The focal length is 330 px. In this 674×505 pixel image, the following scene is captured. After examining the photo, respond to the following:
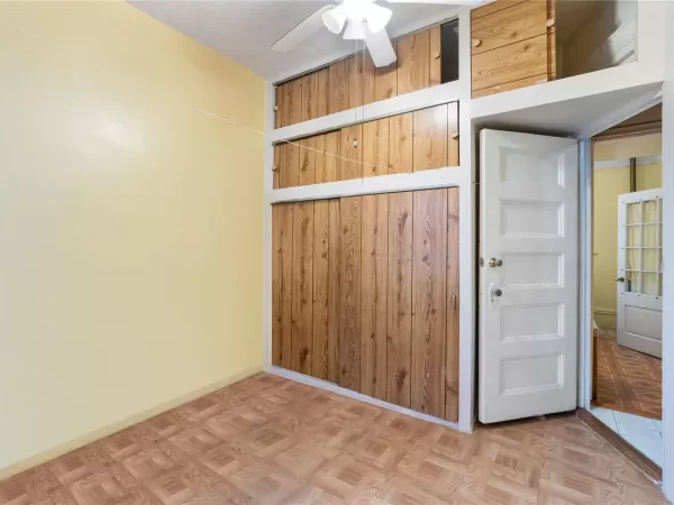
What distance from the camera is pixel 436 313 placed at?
2.21m

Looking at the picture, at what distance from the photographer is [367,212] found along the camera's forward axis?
8.12 ft

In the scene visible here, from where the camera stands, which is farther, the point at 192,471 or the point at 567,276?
the point at 567,276

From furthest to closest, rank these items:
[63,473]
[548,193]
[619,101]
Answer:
1. [548,193]
2. [619,101]
3. [63,473]

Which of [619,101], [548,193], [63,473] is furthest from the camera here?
[548,193]

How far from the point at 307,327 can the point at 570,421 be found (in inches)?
75.8

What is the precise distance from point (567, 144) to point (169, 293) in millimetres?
2923

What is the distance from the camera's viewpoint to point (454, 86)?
213 centimetres

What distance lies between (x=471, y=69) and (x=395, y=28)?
61 centimetres

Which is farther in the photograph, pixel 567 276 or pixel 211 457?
pixel 567 276

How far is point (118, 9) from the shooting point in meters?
1.93

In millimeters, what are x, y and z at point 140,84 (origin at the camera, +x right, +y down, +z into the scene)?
(-1307, -1113, 2071)

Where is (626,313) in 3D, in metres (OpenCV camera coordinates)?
(3.19, 0.68, 3.85)

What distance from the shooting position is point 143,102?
209cm

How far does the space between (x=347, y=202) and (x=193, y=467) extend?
1.96 meters

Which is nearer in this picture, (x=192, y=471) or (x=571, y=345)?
(x=192, y=471)

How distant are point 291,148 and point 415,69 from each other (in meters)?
1.16

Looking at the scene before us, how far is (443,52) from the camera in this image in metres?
2.37

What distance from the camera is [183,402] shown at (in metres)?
2.33

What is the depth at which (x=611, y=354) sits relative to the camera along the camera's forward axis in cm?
362

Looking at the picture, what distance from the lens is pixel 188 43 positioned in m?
2.33

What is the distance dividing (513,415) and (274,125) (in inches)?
114

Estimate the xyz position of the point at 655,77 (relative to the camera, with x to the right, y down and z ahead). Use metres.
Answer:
(1.49, -0.83, 1.65)
